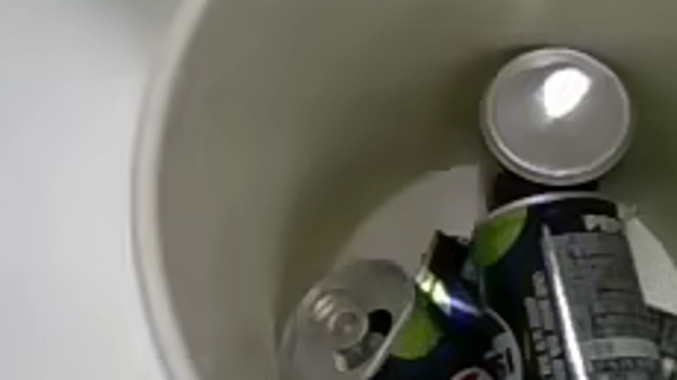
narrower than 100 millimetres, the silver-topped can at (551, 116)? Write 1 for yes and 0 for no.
1
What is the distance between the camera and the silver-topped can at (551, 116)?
390 millimetres
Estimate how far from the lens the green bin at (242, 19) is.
309 millimetres
